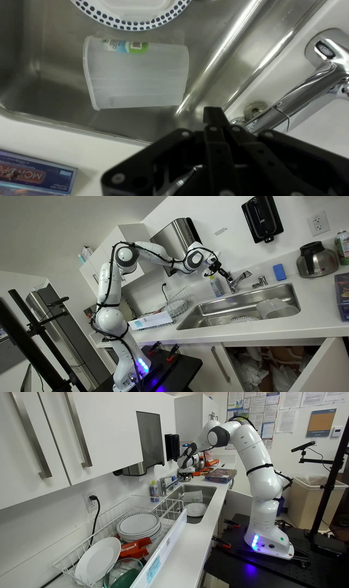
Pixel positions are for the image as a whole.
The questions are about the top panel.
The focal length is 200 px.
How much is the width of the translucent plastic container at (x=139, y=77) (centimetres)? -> 21
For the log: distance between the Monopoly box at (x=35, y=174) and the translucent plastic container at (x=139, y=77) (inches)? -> 13
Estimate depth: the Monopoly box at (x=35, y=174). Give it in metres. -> 0.46
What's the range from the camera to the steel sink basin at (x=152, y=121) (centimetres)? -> 54
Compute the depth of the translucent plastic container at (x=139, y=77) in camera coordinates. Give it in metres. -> 0.42
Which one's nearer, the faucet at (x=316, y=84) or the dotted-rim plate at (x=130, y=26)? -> faucet
